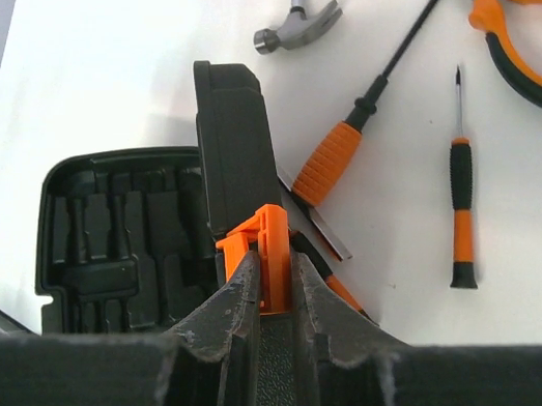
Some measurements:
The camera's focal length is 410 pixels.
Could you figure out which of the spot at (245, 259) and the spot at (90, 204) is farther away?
spot at (90, 204)
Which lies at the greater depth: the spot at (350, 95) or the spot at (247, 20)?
spot at (247, 20)
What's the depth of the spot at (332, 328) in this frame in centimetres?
8.0
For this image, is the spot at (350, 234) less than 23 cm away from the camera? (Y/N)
N
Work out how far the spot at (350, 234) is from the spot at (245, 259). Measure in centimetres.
17.5
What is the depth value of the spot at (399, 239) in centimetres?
27.4
